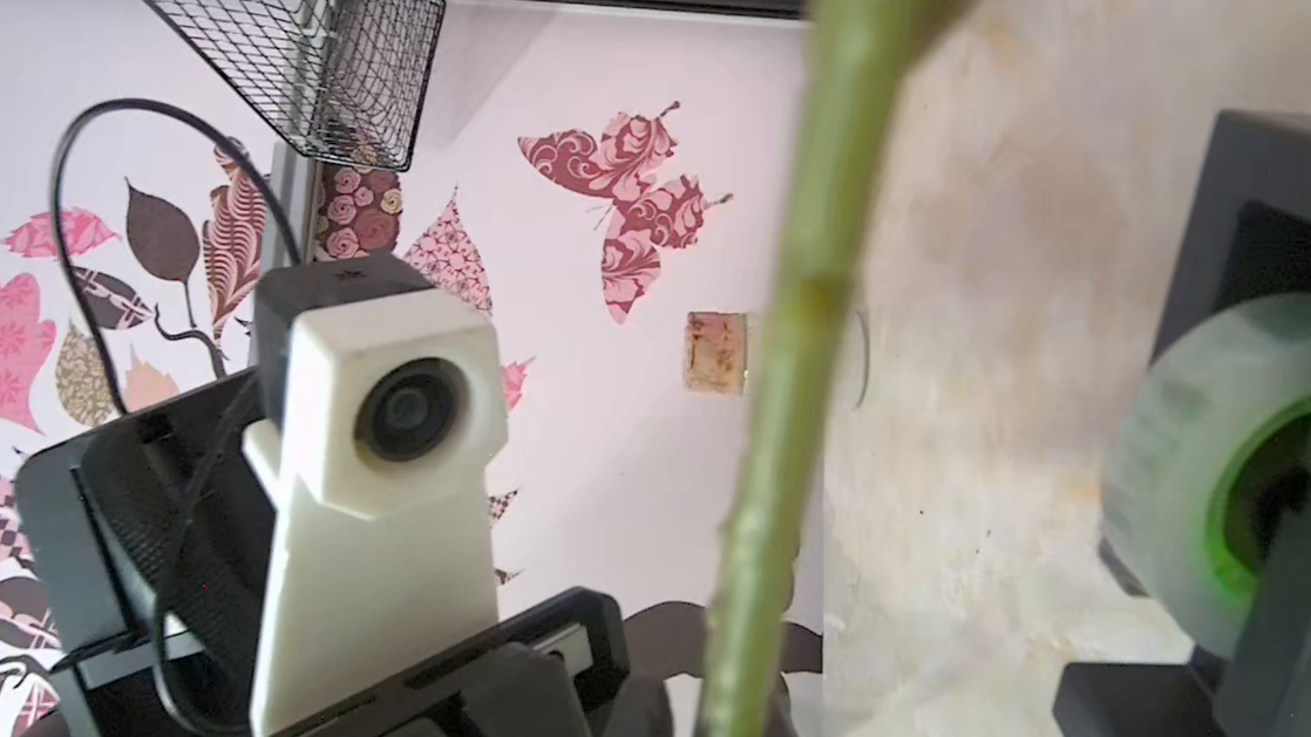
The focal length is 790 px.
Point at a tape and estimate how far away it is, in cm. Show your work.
Pixel: (1204, 473)
Edge pixels: (1153, 595), (1282, 295)
Apparent size = √((1282 − 1153)² + (595 − 295)²) = 327 px
True size ≈ 4.6 cm
Distance = focal length × true size ÷ apparent size = 790 × 4.6 ÷ 327 = 11.1 cm
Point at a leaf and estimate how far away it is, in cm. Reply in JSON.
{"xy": [0, 341], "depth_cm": 63.6}
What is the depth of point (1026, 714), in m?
0.284
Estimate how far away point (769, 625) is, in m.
0.071
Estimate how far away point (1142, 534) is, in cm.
11.8
